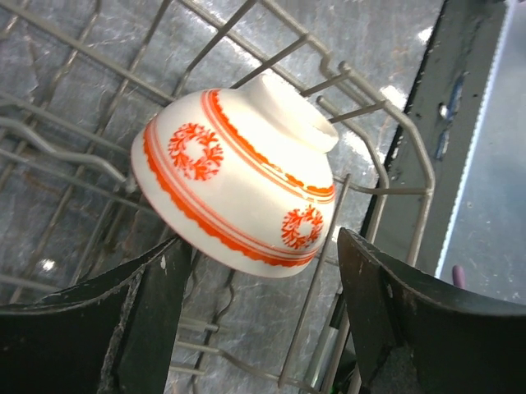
[request] For my lab report, what is the width of the red-and-white patterned bowl? Tell me briefly.
[reply] 0.094m
